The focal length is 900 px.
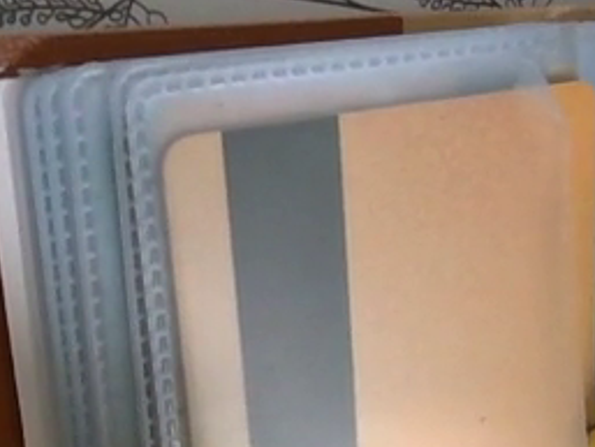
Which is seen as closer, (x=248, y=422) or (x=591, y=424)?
(x=248, y=422)

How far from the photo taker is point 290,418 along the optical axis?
91 mm

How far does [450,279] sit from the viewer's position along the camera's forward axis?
3.95 inches

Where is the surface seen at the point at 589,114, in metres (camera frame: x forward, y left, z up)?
(0.111, -0.033, 0.012)

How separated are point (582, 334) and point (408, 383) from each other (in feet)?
0.092

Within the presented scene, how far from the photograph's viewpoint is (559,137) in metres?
0.108

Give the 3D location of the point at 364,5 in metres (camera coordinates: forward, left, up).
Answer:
(0.110, -0.007, 0.025)

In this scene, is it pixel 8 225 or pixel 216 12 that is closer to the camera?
pixel 8 225

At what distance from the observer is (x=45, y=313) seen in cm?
8.1

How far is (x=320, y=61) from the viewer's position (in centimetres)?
9.0

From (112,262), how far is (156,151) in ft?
0.035

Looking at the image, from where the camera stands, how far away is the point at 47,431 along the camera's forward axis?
0.267ft

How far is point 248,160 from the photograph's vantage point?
0.085 metres

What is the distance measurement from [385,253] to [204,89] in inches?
1.03

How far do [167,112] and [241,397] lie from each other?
0.028m

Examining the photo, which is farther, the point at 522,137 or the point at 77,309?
the point at 522,137

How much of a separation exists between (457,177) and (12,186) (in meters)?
0.047

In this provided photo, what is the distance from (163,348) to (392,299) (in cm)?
2.6

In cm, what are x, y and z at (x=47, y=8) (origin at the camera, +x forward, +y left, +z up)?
(8.8, 2.4, 2.1)

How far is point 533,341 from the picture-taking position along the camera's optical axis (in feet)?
0.354

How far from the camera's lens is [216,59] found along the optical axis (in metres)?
0.084
